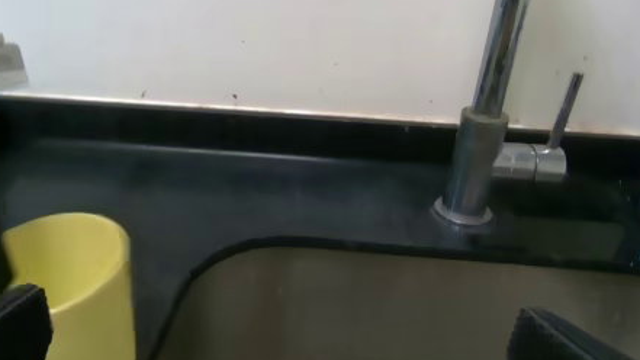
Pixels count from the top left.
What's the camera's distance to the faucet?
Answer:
0.373 metres
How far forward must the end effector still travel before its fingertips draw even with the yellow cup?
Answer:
0.135 metres
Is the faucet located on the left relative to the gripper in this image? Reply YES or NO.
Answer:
NO
